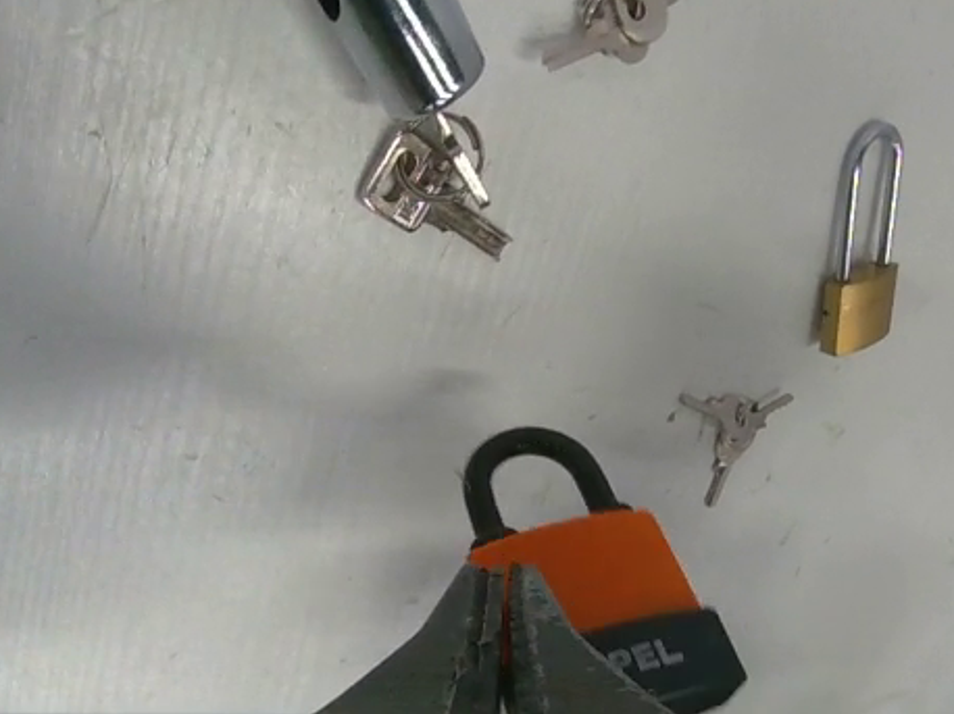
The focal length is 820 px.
<question>Out of the orange padlock at (609,565) and the brass padlock at (859,294), which is closer in?</question>
<answer>the orange padlock</answer>
<question>How long is the brass padlock at (859,294), as best you can tell?</question>
<answer>7.5 centimetres</answer>
<question>How far does the orange padlock at (609,565) sit from the brass padlock at (859,294)?</question>
<answer>16.6 centimetres</answer>
